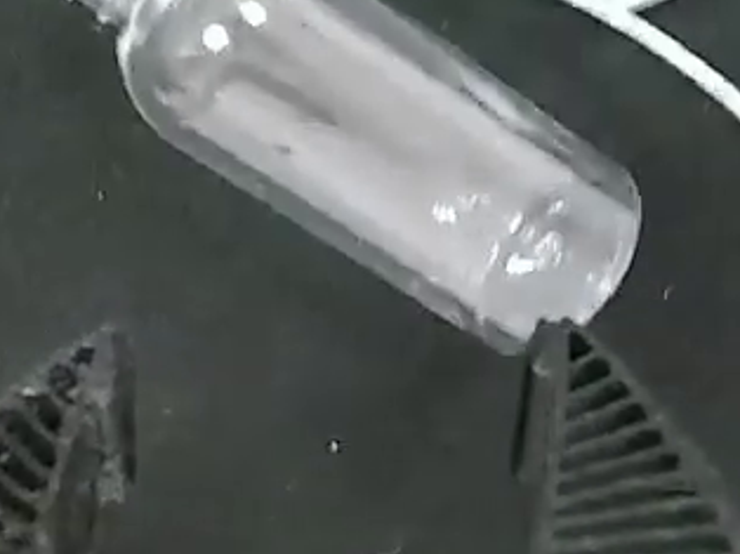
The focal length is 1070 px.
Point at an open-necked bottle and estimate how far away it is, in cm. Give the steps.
Position in the image: (375, 128)
Edges: (277, 209), (403, 19)
Apparent span = √((403 − 277)² + (209 − 19)²) = 228 px
Real span ≈ 4.2 cm
Depth = focal length × real span / apparent span = 1070 × 4.2 / 228 = 19.7 cm
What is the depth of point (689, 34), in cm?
22.1
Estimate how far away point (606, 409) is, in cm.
10.8
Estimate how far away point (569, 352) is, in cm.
11.9
